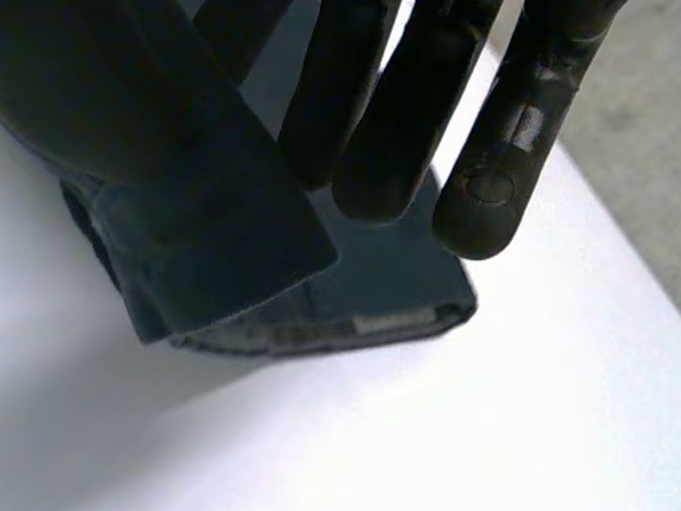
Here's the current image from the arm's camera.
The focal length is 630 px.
Report the depth value at the spot at pixel 662,182. As far as I can tell, the spot at pixel 662,182 is 75.5 centimeters from the camera.
Length of the straight line joining the spot at pixel 646,233 and the spot at pixel 617,21? As the crow flies, the spot at pixel 646,233 to the spot at pixel 617,21 is 24.9 centimeters.
farther from camera: the spot at pixel 75,431 or the spot at pixel 646,233? Between the spot at pixel 75,431 and the spot at pixel 646,233, the greater distance from the camera belongs to the spot at pixel 646,233.
What distance separates the spot at pixel 617,21 from the camera? The spot at pixel 617,21 has a depth from the camera of 73.4 centimeters.
distance camera the spot at pixel 259,400 The spot at pixel 259,400 has a depth from the camera of 34.0 centimeters.
camera to the spot at pixel 637,178 distance pls The camera sees the spot at pixel 637,178 at a depth of 76.9 centimeters.
Camera distance of the spot at pixel 635,58? The z-distance from the camera to the spot at pixel 635,58 is 73.3 centimeters.
Please determine how far apart the spot at pixel 662,182 and the spot at pixel 637,178 are. The segment joining the spot at pixel 662,182 and the spot at pixel 637,178 has a length of 2.7 centimeters.
